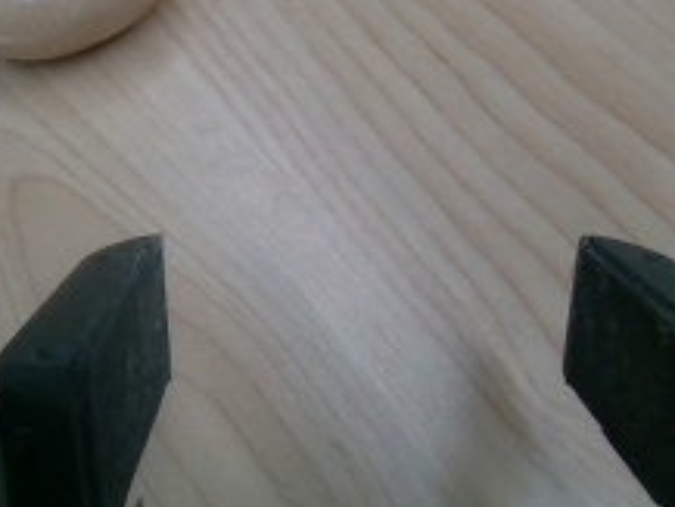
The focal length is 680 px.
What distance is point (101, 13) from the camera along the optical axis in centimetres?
14.0

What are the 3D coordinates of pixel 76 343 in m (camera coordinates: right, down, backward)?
(-0.026, 0.009, -0.066)

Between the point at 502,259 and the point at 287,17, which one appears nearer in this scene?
the point at 502,259

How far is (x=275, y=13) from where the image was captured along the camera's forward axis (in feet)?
0.52

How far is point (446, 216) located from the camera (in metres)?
0.14

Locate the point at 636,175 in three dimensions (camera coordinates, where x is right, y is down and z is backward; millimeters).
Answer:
(64, -17, -146)

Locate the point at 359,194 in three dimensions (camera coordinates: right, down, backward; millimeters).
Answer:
(4, -12, -141)

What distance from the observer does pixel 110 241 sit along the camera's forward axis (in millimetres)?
133

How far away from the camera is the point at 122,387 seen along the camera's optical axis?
0.245ft

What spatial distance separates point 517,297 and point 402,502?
0.148 feet

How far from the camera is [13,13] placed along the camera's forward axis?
0.436ft

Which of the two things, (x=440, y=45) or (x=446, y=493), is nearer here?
(x=446, y=493)

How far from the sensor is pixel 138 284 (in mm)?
82

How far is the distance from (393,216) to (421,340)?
1.05 inches

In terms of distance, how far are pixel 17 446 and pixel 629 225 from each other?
12.2cm

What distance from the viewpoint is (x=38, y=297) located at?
128 mm

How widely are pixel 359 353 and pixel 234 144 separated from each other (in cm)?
5.2

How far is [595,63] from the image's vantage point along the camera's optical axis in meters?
0.16

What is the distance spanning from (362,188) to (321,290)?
0.080 feet

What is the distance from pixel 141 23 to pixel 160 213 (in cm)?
5.1
